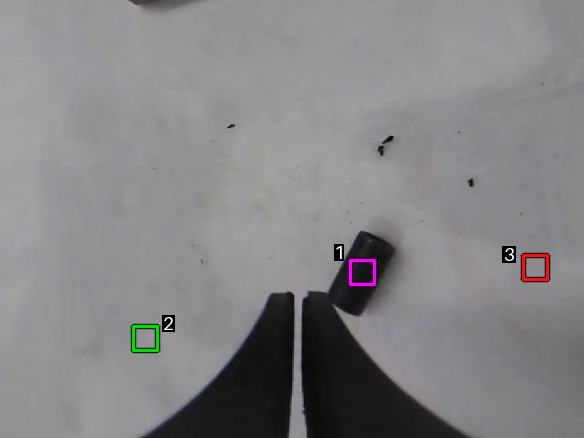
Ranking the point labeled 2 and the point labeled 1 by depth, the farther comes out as the point labeled 2.
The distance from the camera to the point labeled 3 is 181 mm.
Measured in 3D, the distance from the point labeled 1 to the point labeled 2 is 131 mm.
